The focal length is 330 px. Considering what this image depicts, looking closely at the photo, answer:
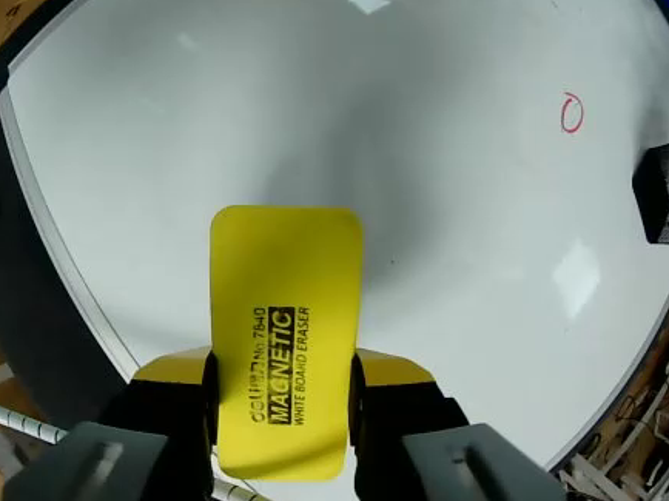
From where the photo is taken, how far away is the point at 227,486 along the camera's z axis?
0.18 m

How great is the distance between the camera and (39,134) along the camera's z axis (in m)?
0.15

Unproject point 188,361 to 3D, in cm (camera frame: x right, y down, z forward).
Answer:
(-4.1, 3.4, 8.5)

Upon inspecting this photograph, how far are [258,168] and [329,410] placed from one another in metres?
0.12

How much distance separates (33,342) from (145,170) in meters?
0.17

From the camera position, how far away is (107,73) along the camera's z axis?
0.15 m

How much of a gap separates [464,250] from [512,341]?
0.08 m

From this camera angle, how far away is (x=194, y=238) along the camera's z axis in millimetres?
165

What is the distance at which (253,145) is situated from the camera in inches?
6.50

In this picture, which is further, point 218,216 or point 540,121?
point 540,121

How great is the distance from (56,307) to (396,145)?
0.24 m

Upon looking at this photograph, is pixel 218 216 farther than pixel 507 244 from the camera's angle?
No

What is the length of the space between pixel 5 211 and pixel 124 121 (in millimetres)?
132

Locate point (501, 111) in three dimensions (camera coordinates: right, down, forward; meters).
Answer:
(0.113, -0.085, 0.179)

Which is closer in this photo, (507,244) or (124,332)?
(124,332)

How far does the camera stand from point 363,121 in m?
0.17

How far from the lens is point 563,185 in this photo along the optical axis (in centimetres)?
18.8

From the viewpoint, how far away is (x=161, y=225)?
163 mm

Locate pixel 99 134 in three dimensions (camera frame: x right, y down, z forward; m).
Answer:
(-0.145, -0.070, 0.154)

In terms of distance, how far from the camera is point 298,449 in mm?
95

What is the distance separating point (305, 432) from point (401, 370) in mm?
37
